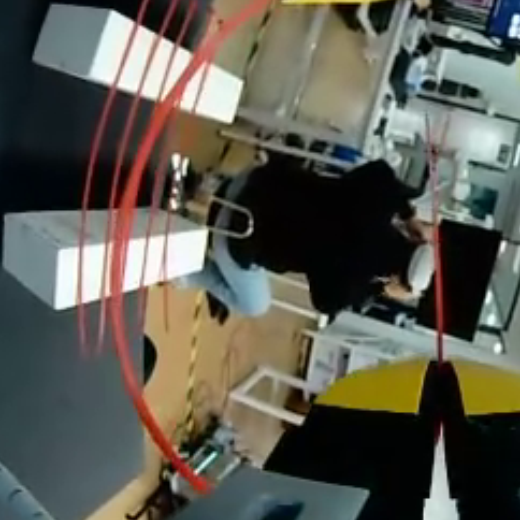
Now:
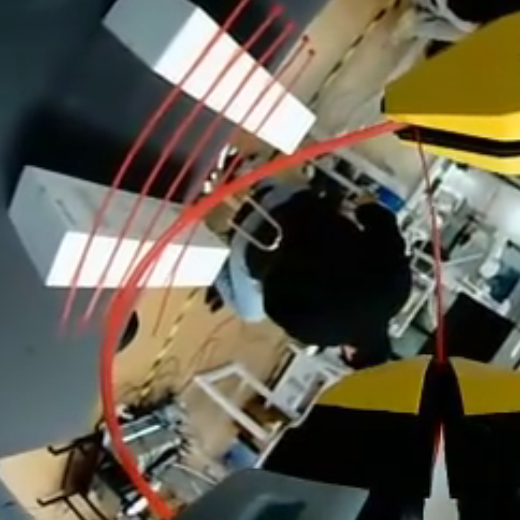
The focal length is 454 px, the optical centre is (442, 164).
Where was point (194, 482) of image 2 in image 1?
hidden
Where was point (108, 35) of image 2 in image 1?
[41, 68]
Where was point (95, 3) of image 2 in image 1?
[22, 42]
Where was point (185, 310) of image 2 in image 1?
[196, 331]
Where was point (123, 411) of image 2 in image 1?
[178, 451]
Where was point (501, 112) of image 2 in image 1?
out of view
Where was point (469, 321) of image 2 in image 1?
[458, 243]
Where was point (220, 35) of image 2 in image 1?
[136, 28]
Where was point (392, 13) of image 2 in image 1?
out of view
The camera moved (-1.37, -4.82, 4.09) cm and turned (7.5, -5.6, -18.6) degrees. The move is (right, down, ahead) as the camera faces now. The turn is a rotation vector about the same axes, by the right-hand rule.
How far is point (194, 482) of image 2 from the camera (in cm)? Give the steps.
In image 1: hidden, so can't triangulate
Estimated depth ≈ 196.2 cm
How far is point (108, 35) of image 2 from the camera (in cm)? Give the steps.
In image 1: (41, 68)
Lens distortion: too large to triangulate
Estimated depth ≈ 33.3 cm
